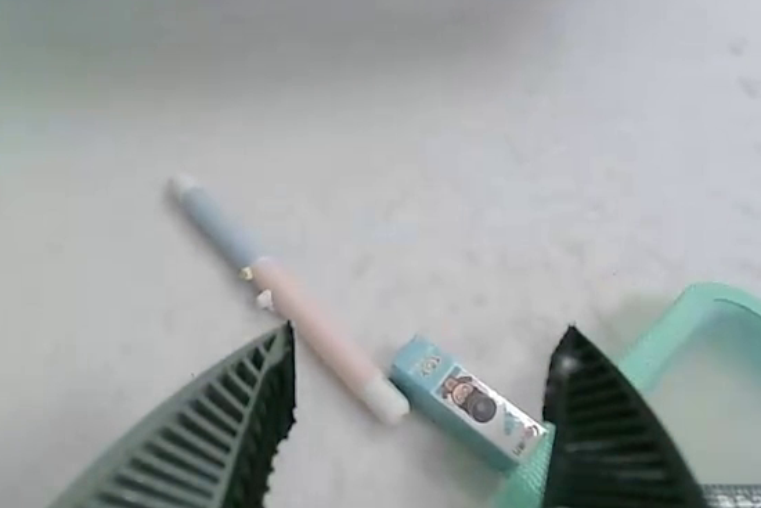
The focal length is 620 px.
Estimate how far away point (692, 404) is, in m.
0.20
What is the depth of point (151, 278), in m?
0.24
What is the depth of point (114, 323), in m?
0.23
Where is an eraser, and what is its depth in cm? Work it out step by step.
Pixel: (439, 386)
Edges: (397, 355), (528, 455)
Span in the image = √((528 - 397)² + (455 - 355)²) = 165 px
Real span ≈ 4.8 cm
Depth = focal length × real span / span in the image = 620 × 4.8 / 165 = 18.0 cm
